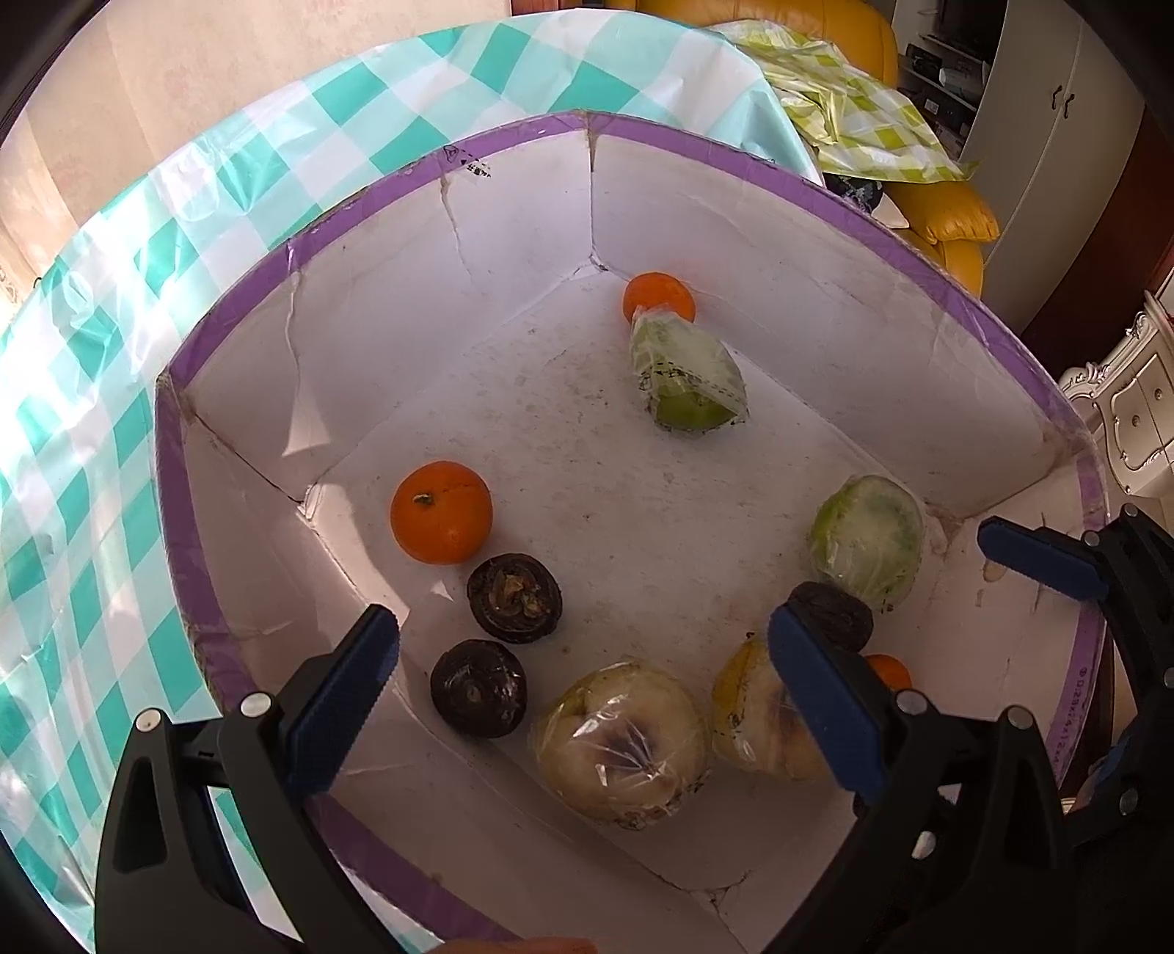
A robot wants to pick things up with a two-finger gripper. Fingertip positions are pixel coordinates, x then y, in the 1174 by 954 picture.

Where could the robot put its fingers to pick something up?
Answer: [[440, 457], [463, 602]]

